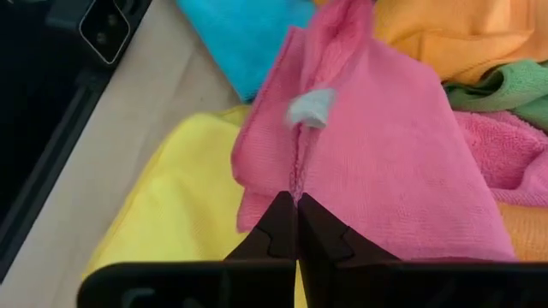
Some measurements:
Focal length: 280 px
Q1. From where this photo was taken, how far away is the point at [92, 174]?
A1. 21.8cm.

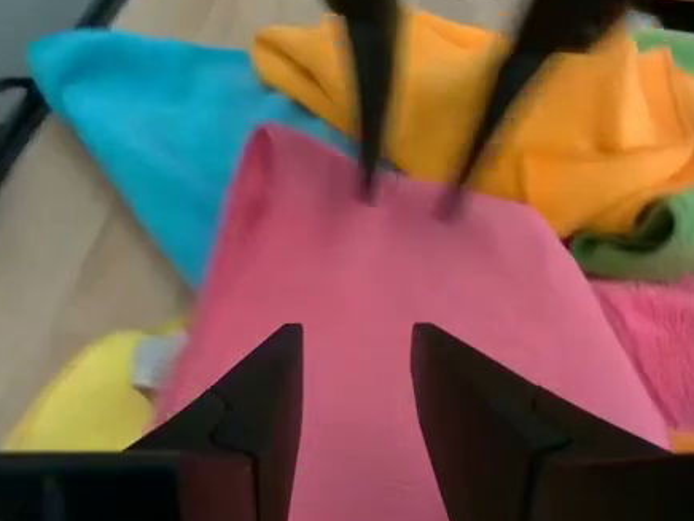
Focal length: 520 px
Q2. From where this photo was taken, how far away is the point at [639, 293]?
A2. 21.8cm.

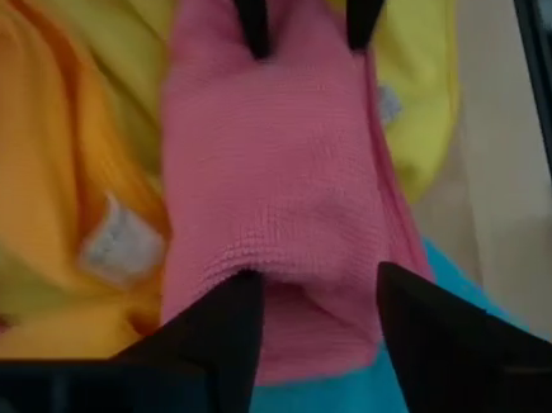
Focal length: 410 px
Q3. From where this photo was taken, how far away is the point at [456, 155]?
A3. 20.9cm.

